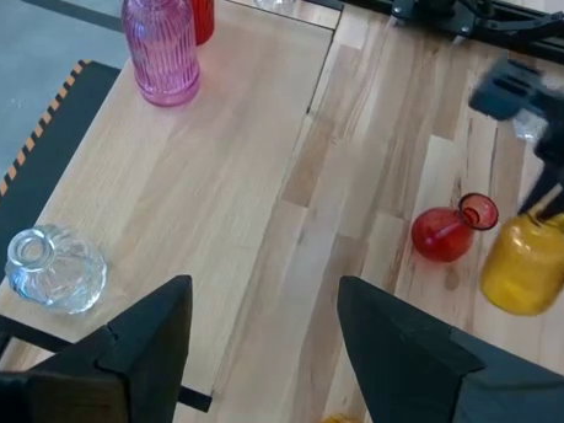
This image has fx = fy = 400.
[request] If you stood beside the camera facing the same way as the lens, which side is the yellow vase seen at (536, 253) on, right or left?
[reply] Right.
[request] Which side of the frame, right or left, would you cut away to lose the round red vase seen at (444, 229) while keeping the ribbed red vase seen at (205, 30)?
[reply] Right.
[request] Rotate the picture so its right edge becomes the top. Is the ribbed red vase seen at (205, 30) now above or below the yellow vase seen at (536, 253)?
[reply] Below.
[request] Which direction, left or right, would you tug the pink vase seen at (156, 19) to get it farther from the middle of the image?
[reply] Left.
